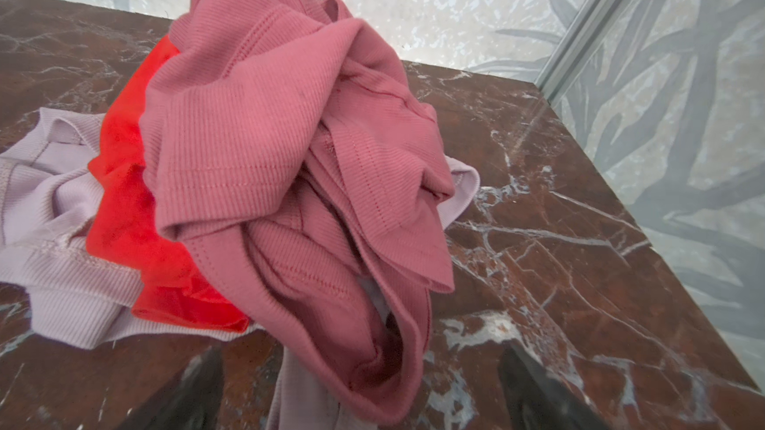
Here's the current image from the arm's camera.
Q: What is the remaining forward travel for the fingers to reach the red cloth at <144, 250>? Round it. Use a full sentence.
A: In the gripper's forward direction, the gap from the tips to the red cloth at <144, 250> measures 4 centimetres.
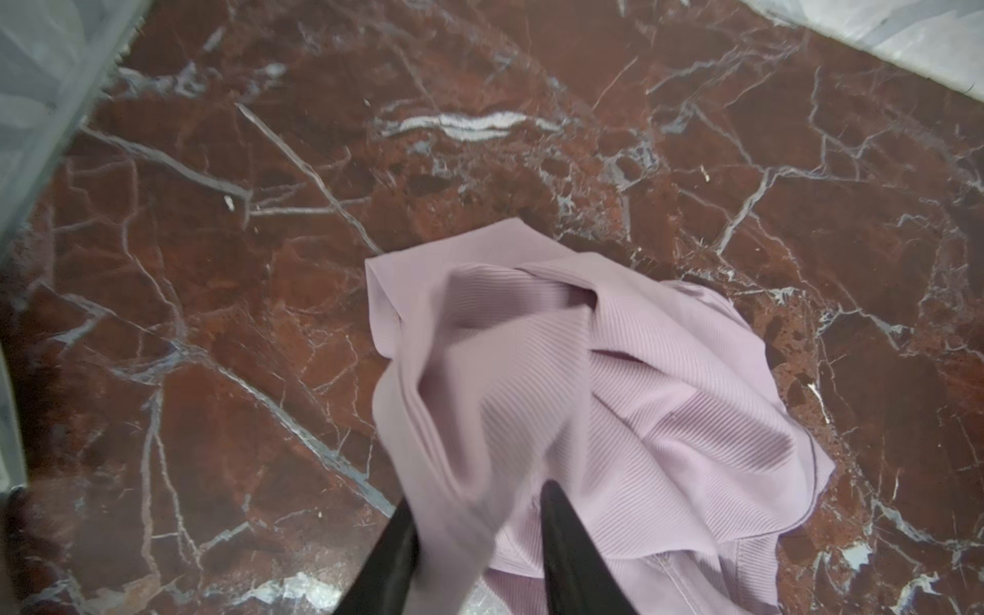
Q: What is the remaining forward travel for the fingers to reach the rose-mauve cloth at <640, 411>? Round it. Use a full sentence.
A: In the gripper's forward direction, the gap from the tips to the rose-mauve cloth at <640, 411> measures 7 centimetres.
